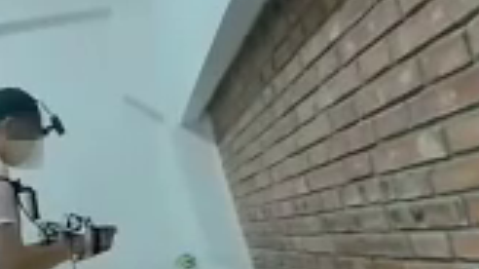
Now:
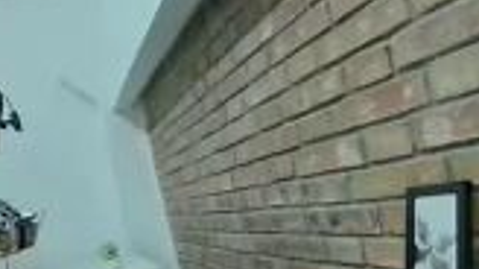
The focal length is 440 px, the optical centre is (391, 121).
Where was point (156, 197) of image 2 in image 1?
[228, 206]
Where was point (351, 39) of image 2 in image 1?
[425, 29]
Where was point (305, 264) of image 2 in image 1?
[388, 262]
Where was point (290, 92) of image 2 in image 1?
[364, 89]
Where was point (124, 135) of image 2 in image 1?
[193, 148]
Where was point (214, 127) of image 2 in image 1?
[286, 131]
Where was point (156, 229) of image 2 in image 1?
[230, 237]
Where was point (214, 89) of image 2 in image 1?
[283, 94]
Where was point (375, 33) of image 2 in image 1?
[450, 21]
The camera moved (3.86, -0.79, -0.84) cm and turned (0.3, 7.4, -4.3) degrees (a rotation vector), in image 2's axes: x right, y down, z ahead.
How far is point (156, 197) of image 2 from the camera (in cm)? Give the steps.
In image 1: (228, 206)
Lens distortion: too large to triangulate
Depth ≈ 193.1 cm
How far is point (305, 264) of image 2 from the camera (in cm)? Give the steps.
In image 1: (388, 262)
Lens distortion: too large to triangulate
Depth ≈ 92.3 cm
